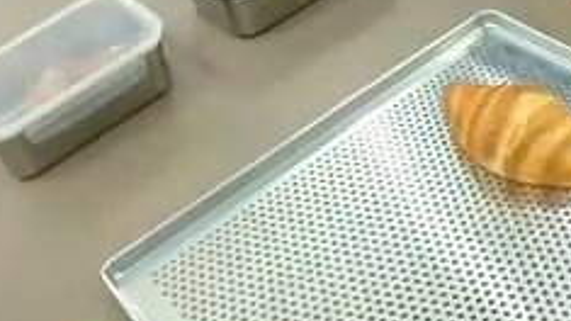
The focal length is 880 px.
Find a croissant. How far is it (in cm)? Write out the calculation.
Pixel: (513, 132)
Opposite edges: (519, 181), (531, 86)
Span in the image = √((531 − 519)² + (181 − 86)²) = 96 px
Real span ≈ 6.8 cm
Depth = focal length × real span / span in the image = 880 × 6.8 / 96 = 62.3 cm
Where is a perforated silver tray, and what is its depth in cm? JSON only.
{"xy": [375, 310], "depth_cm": 57.0}
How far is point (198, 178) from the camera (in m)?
0.694
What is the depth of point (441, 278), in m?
0.579
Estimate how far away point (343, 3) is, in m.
0.851
